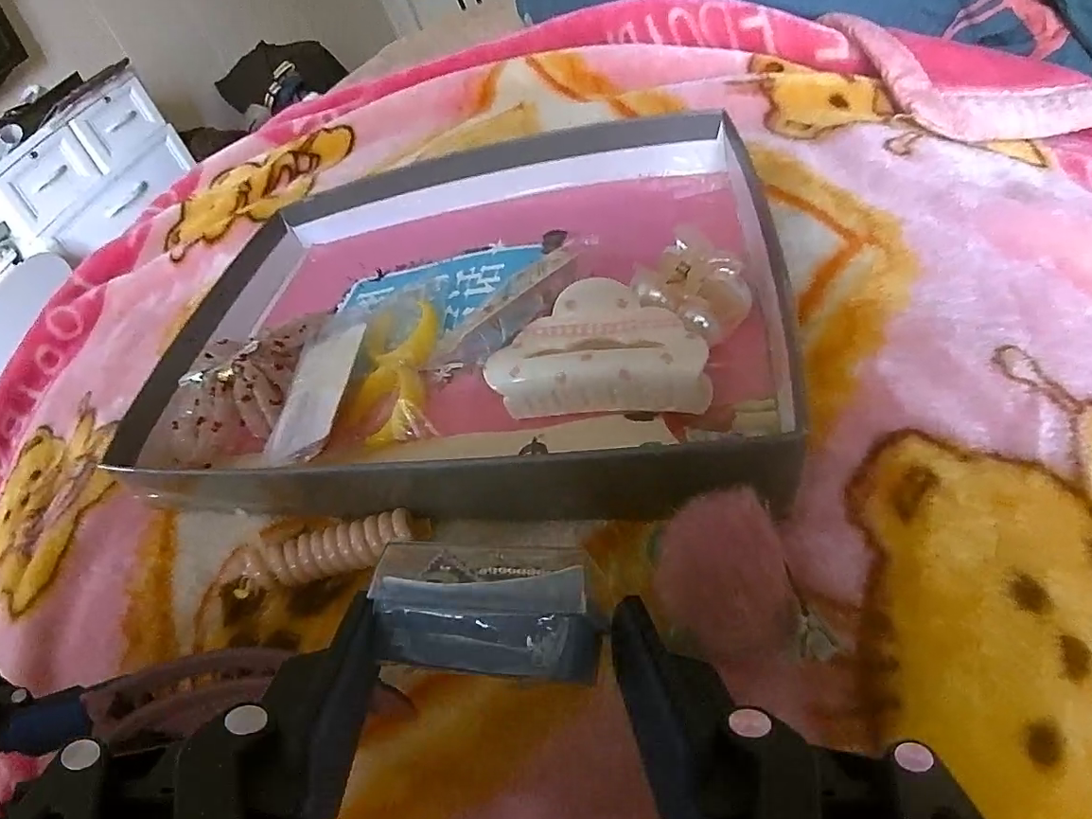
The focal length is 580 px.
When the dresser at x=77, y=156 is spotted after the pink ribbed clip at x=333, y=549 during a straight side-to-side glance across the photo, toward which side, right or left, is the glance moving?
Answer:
left
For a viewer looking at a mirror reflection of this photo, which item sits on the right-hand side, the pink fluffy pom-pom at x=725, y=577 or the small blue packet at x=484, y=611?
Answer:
the small blue packet
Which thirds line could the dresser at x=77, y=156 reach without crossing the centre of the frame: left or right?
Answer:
left
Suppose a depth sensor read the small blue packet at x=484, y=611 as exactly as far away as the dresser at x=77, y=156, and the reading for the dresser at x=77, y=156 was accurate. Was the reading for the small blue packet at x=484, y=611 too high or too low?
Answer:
too high
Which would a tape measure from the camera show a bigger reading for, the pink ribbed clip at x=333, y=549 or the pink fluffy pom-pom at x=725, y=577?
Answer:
the pink ribbed clip
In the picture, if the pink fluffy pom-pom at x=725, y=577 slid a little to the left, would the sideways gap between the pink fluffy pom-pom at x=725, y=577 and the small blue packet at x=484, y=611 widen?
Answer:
no
